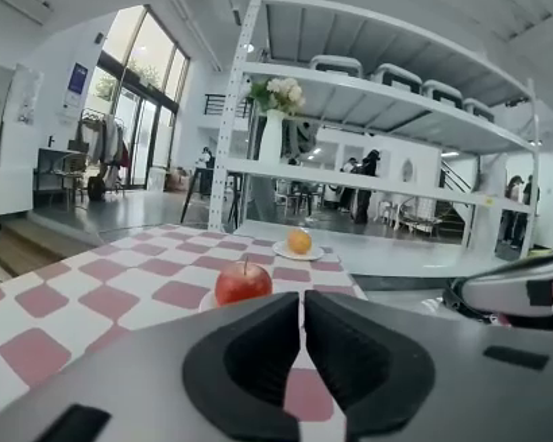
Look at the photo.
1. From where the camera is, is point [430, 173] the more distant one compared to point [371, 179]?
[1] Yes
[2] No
1
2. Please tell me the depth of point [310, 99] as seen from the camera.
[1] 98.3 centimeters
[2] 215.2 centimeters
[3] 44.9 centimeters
1
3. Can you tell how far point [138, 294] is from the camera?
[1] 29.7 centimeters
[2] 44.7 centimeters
1
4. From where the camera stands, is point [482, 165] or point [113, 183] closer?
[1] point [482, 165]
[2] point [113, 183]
1
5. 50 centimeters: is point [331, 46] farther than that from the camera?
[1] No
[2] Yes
2
